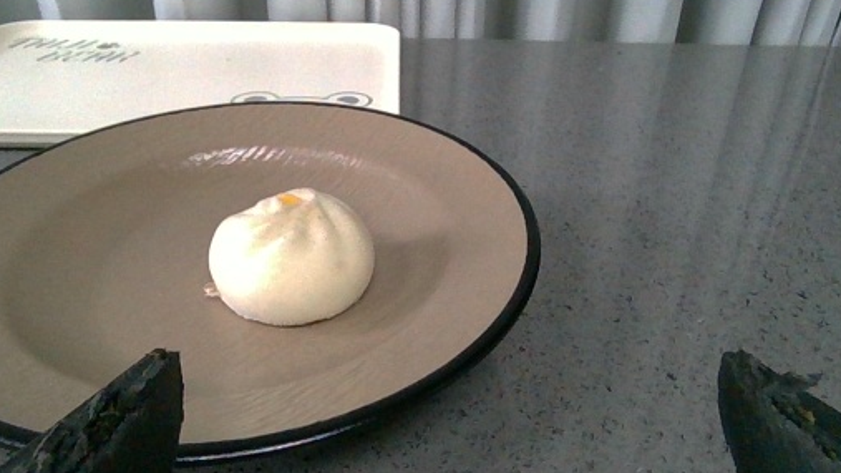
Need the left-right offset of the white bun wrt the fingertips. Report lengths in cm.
My estimate is 3.9 cm to the left.
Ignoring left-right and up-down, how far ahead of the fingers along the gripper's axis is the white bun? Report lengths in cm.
11.4 cm ahead.
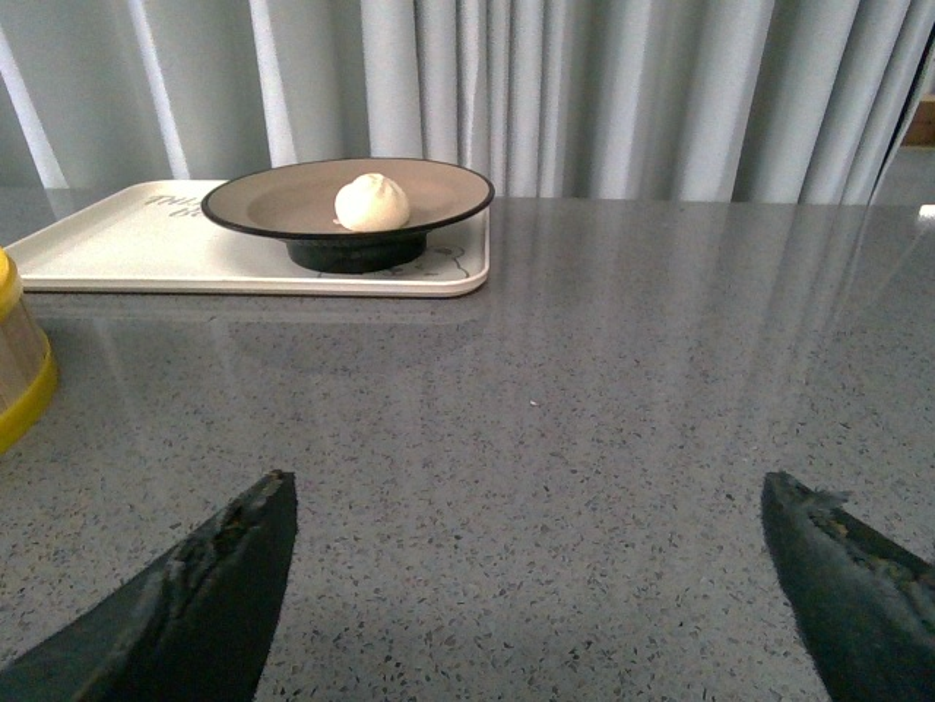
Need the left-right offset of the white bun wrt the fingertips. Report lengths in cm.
My estimate is 8.3 cm to the left.
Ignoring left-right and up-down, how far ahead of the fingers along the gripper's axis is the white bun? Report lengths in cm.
36.7 cm ahead.
